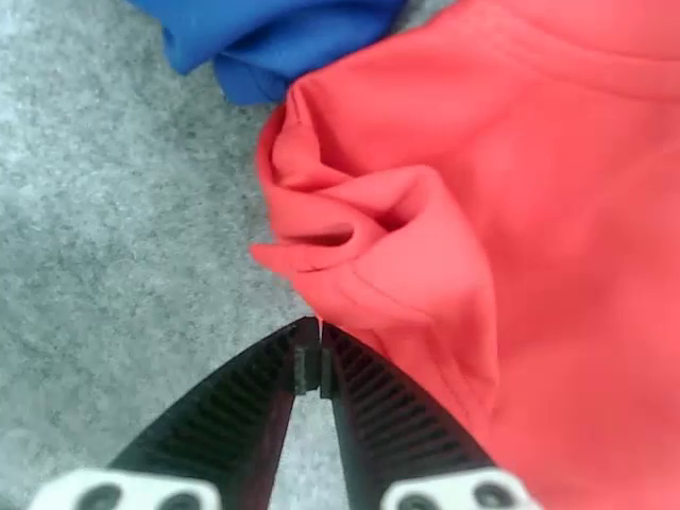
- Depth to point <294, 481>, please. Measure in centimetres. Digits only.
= 20.2
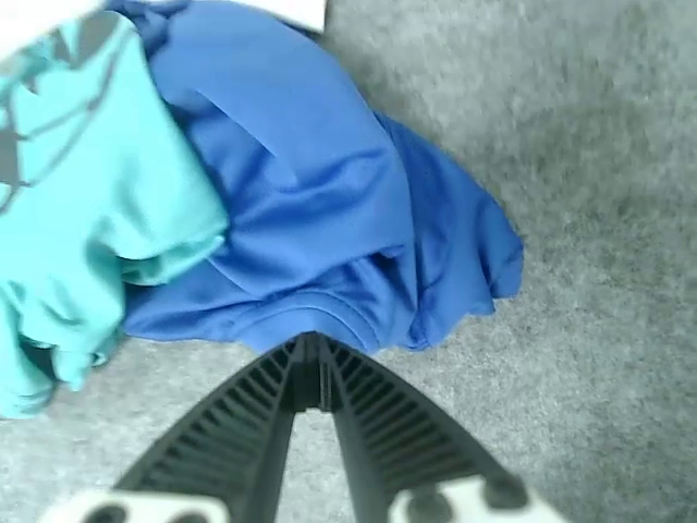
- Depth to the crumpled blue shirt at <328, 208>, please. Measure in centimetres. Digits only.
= 21.1
